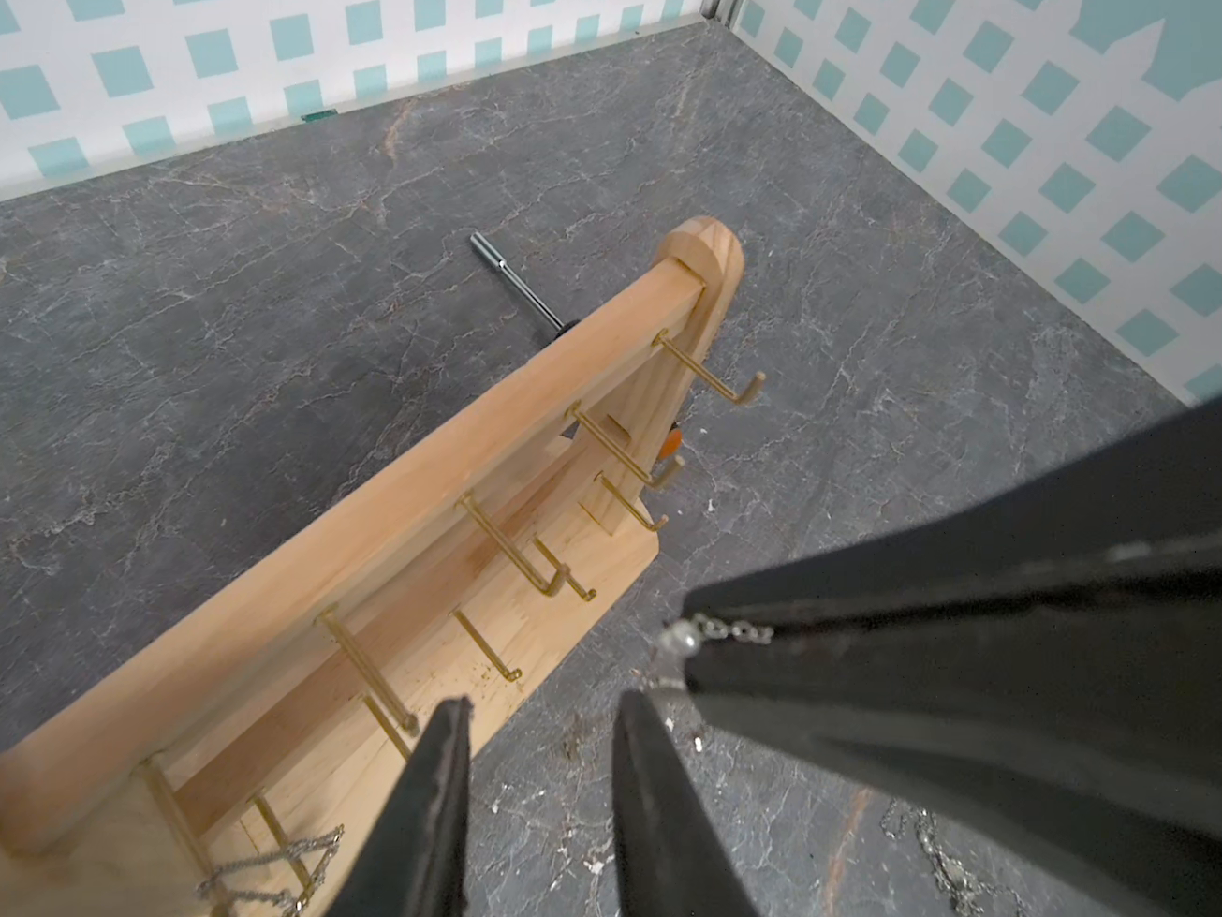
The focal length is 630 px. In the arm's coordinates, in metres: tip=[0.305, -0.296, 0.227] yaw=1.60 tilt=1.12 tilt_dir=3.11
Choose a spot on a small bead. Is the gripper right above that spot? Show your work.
Small bead: pixel (679, 642)
Spot straight below the gripper: (481, 836)
Offset right in the image ≈ 0.018 m
Offset up in the image ≈ 0.009 m
Image right, in the arm's axes = (cos(yaw), sin(yaw)) = (cos(1.60), sin(1.60)) = (-0.029, 1.000)
Image up, in the arm's axes = (-sin(yaw), cos(yaw)) = (-1.000, -0.029)
Move = offset right × image right + offset up × image up = 0.018 × (-0.029, 1.000) + 0.009 × (-1.000, -0.029) = (-0.010, 0.018) m
New position = tip + move = (0.305, -0.296) + (-0.010, 0.018) = (0.295, -0.278) m
Distance to move = √((-0.010)² + 0.018²) = 0.021 m
Lined up (within 0.02 m)? 0.021 ≥ 0.02, so no
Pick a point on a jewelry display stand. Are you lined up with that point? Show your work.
Jewelry display stand: pixel (412, 483)
Spot straight below the gripper: (481, 836)
Offset right in the image ≈ -0.026 m
Offset up in the image ≈ 0.057 m
Image right, in the arm's axes = (cos(yaw), sin(yaw)) = (cos(1.60), sin(1.60)) = (-0.029, 1.000)
Image up, in the arm's axes = (-sin(yaw), cos(yaw)) = (-1.000, -0.029)
Move = offset right × image right + offset up × image up = -0.026 × (-0.029, 1.000) + 0.057 × (-1.000, -0.029) = (-0.056, -0.028) m
New position = tip + move = (0.305, -0.296) + (-0.056, -0.028) = (0.249, -0.324) m
Distance to move = √((-0.056)² + (-0.028)²) = 0.063 m
Lined up (within 0.02 m)? 0.063 ≥ 0.02, so no
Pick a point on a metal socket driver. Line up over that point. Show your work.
Metal socket driver: pixel (516, 282)
Spot straight below the gripper: (481, 836)
Offset right in the image ≈ 0.010 m
Offset up in the image ≈ 0.296 m
Image right, in the arm's axes = (cos(yaw), sin(yaw)) = (cos(1.60), sin(1.60)) = (-0.029, 1.000)
Image up, in the arm's axes = (-sin(yaw), cos(yaw)) = (-1.000, -0.029)
Move = offset right × image right + offset up × image up = 0.010 × (-0.029, 1.000) + 0.296 × (-1.000, -0.029) = (-0.296, 0.001) m
New position = tip + move = (0.305, -0.296) + (-0.296, 0.001) = (0.009, -0.295) m
Distance to move = √((-0.296)² + 0.001²) = 0.296 m
Lined up before moving (within 0.02 m)? 0.296 ≥ 0.02, so no
